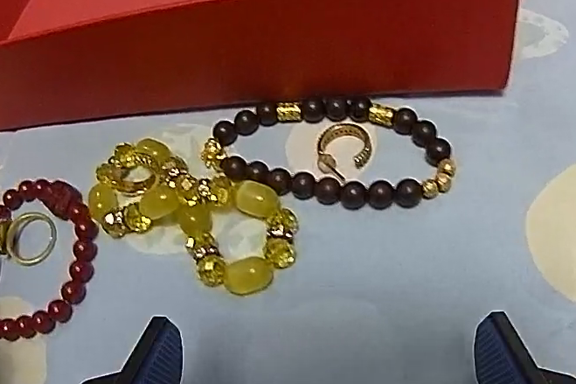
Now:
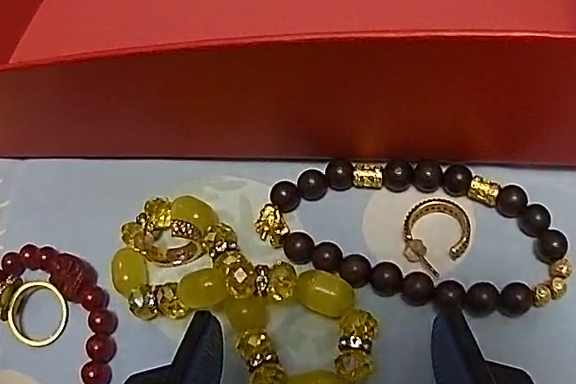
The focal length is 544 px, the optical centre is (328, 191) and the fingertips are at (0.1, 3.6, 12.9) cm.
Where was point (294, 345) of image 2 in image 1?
[233, 244]
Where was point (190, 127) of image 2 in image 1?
[148, 83]
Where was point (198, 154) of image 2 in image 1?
[156, 109]
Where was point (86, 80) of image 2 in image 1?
[69, 50]
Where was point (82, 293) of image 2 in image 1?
[70, 209]
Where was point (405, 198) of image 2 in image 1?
[320, 127]
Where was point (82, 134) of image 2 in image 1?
[64, 98]
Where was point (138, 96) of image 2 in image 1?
[107, 58]
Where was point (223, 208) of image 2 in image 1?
[176, 148]
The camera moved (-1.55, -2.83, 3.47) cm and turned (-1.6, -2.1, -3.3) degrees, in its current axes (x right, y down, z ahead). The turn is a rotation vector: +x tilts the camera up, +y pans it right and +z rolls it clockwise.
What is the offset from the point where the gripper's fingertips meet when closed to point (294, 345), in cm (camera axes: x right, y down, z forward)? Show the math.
In image 1: (233, 244)
Lens distortion: small
With the camera's turn undone = (233, 244) rotated by (1.6, 2.1, 3.3) degrees = (251, 224)
Disparity in y = 224 − 345 = -121 px
Pixels from centre = 224 − 191 = 33 px
Depth = (focal length × move down − pixels from centre × move ahead) ÷ disparity = (544 × (-2.83) − 33 × 3.47) ÷ (-121) = (-1539.52 − 114.51) ÷ (-121) = -1654.03 ÷ (-121) = 13.7 cm
Right of the camera = (x − centre x) × depth ÷ focal length = (294 − 328) × 13.7 ÷ 544 = -0.9 cm
Down from the camera = (y − centre y) × depth ÷ focal length = (345 − 191) × 13.7 ÷ 544 = 3.9 cm
Offset = (right, down, depth) − fingertips = (-0.9, 3.9, 13.7) − (0.1, 3.6, 12.9) = (-1.0, 0.3, 0.8) cm
Between the fingers? maybe
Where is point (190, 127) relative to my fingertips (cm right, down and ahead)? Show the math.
In image 1: (148, 83)
Lens distortion: too large to triangulate
Estimated depth ≈ 14.4 cm
Right of the camera ≈ -3.8 cm
Down from the camera ≈ -1.8 cm
Offset = (right, down, depth) − fingertips = (-3.8, -1.8, 14.4) − (0.1, 3.6, 12.9) = (-3.9, -5.4, 1.5) cm
Between the fingers? no
